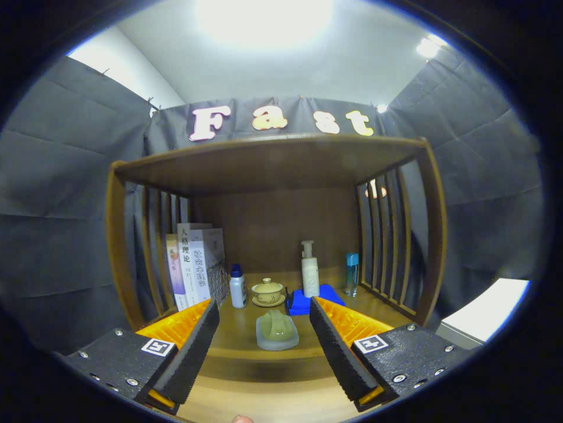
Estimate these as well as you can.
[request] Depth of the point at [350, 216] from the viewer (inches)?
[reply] 23.6
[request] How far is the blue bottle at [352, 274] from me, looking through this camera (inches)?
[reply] 19.2
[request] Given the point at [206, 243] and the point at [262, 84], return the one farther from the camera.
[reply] point at [262, 84]
